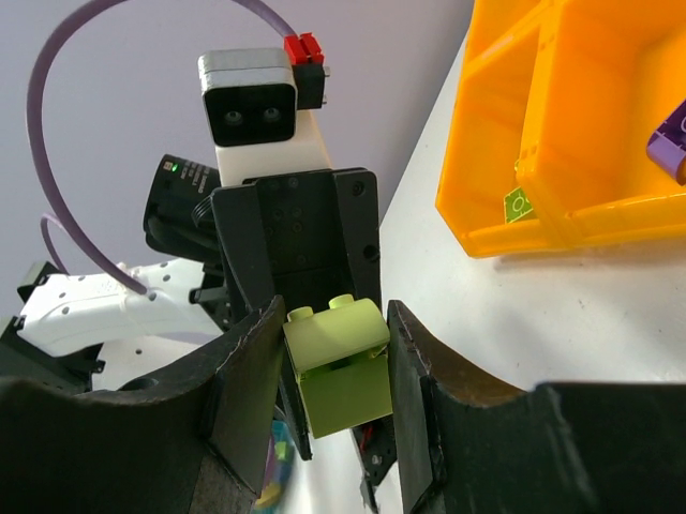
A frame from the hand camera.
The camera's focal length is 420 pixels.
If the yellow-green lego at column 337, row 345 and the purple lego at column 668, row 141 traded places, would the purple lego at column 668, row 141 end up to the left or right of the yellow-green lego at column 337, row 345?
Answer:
left
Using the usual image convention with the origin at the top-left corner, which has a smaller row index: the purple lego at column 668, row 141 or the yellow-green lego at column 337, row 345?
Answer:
the purple lego
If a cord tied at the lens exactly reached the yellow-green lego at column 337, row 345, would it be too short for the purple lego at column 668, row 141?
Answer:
yes
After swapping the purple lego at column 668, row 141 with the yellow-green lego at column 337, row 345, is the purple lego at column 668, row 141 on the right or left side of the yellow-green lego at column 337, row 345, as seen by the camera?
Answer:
left
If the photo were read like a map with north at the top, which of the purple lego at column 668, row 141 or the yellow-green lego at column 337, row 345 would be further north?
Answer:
the purple lego
